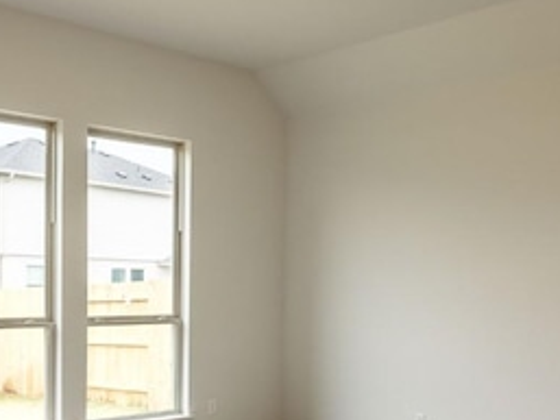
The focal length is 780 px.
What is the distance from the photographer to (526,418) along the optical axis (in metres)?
4.71

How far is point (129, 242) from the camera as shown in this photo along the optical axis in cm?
534

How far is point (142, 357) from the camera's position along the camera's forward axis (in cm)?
540

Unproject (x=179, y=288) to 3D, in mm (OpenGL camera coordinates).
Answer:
(-733, -574, -5609)

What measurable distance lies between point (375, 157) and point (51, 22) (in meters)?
2.38

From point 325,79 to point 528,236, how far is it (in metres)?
1.82

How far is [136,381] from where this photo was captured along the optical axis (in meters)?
5.32

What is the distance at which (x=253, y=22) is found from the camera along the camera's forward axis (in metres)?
4.90

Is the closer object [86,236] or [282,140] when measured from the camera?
[86,236]

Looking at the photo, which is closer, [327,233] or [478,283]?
[478,283]

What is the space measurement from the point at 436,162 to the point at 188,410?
7.99 ft

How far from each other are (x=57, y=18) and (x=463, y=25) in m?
2.45

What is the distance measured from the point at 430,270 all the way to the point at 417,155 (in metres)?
0.79

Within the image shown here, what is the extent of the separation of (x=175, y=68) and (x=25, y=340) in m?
2.14

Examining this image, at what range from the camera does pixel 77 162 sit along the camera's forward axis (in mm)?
4968

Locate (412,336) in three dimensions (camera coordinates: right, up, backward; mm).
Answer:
(897, -865, -5315)

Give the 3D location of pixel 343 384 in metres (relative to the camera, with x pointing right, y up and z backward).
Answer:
(0.46, -1.29, -5.69)

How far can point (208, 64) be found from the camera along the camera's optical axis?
18.8 feet

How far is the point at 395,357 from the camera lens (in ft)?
17.7

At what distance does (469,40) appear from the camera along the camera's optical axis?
4.84 meters
